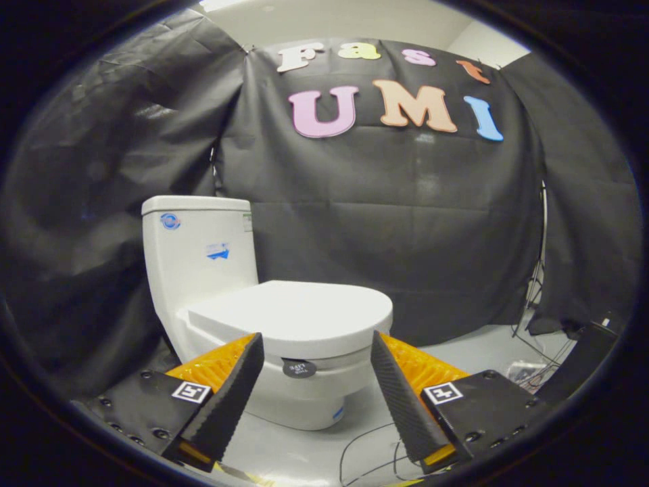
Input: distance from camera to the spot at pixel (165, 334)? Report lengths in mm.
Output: 524 mm
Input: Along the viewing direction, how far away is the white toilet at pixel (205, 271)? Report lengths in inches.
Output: 19.6 in
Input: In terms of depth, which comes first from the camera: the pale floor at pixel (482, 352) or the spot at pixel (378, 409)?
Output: the spot at pixel (378, 409)
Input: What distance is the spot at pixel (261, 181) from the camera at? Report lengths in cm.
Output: 86.8 cm
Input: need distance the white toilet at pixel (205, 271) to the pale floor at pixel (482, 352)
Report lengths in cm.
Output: 101.6 cm
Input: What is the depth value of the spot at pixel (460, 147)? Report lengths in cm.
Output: 70.5 cm
